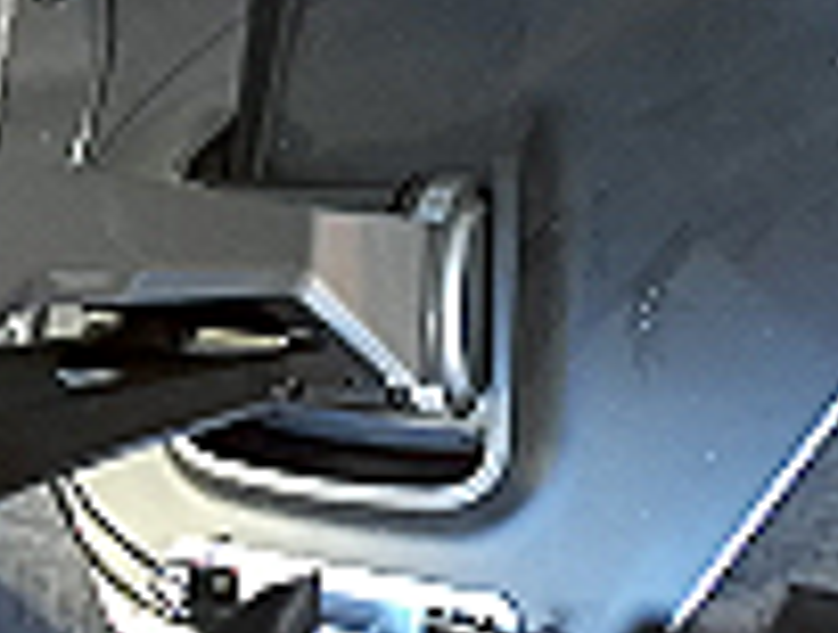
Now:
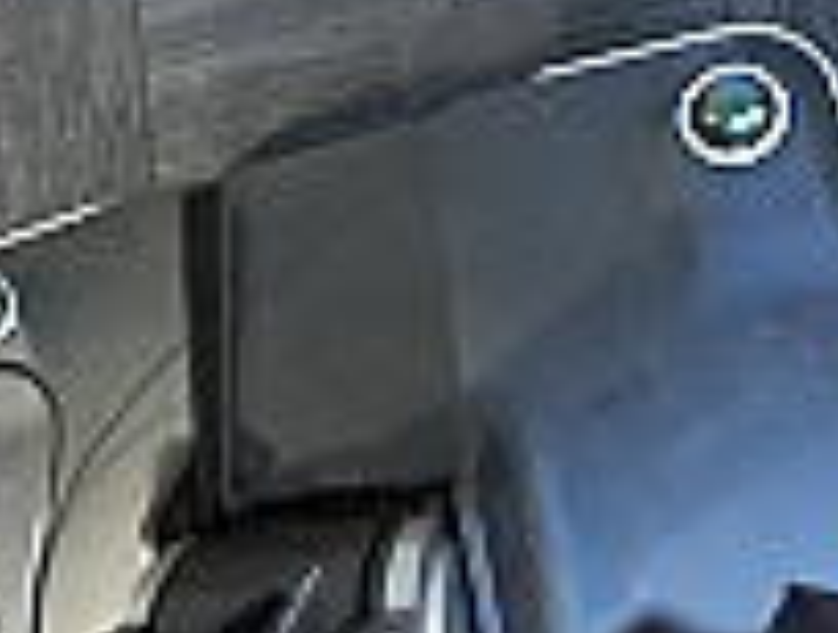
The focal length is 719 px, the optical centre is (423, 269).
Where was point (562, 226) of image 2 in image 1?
out of view
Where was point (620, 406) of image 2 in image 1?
[675, 117]
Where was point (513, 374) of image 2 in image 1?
[573, 75]
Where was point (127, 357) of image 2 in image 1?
[183, 24]
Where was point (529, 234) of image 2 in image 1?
out of view
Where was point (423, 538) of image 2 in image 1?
[456, 185]
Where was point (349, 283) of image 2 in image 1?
out of view
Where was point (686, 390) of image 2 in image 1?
[746, 108]
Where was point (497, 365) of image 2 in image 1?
[558, 66]
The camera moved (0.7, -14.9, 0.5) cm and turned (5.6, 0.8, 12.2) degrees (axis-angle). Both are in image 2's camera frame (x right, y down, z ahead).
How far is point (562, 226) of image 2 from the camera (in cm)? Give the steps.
Same point in image 1: out of view, so can't triangulate
Estimated depth ≈ 42.8 cm
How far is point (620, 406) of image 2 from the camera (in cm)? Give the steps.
Same point in image 1: (675, 117)
Lens distortion: small
Without the rotation = (675, 117) rotated by (-5.6, -0.8, -12.2) degrees = (630, 142)
Shift in y = 142 - 406 = -264 px
Pixels from centre = 142 - 269 = -127 px
Depth = (focal length × move down - pixels from centre × move ahead) / shift = (719 × (-14.9) - (-127) × 0.5) / (-264) = (-10713.1 - (-63.5)) / (-264) = -10649.6 / (-264) = 40.3 cm
